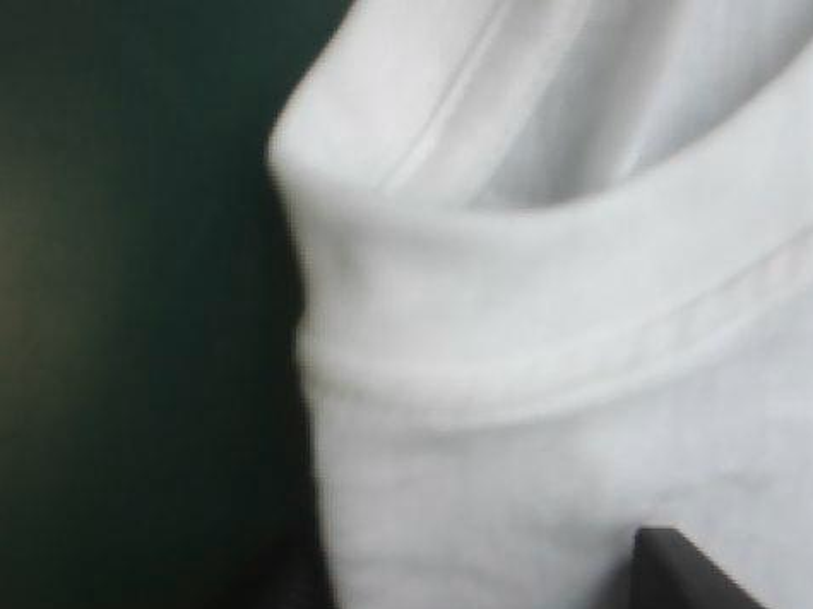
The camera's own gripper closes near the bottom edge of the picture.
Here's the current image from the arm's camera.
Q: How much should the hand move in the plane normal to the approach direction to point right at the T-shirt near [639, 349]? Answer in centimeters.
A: right 2.2 centimeters / up 3.3 centimeters
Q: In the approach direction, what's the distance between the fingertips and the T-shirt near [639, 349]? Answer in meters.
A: 0.009 meters
